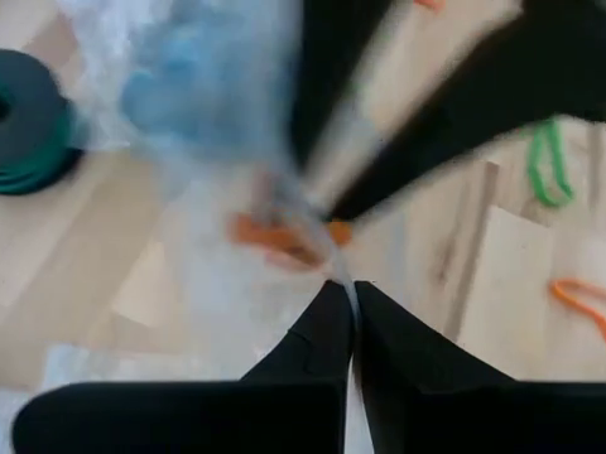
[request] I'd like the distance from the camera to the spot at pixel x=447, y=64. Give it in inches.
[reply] 11.8 inches
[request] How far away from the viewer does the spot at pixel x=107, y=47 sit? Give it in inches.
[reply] 10.3 inches
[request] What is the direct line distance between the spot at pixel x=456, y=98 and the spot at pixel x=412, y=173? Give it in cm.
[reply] 1.8 centimetres
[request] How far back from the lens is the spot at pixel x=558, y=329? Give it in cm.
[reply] 23.6 centimetres
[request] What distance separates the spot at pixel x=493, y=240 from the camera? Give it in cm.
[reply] 25.2 centimetres
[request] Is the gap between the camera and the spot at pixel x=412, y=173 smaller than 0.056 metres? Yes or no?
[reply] No
